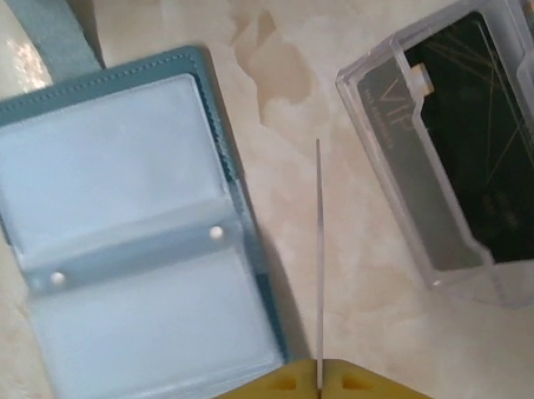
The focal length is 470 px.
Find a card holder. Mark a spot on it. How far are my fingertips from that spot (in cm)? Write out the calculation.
Where the fingertips would meet: pixel (321, 384), depth ~ 9.3 cm
Card holder: pixel (110, 170), depth ~ 19.0 cm
Ahead = object depth - fingertip depth = 19.0 - 9.3 = 9.7 cm
Right of the fingertips ~ -8.6 cm
Down from the fingertips ~ -5.2 cm
Total distance = sqrt(ahead**2 + right**2 + down**2) = sqrt(9.7**2 + (-8.6)**2 + (-5.2)**2) = 14.0 cm
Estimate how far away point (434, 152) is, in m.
0.173
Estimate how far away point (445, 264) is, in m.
0.200
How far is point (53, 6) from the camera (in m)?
0.178
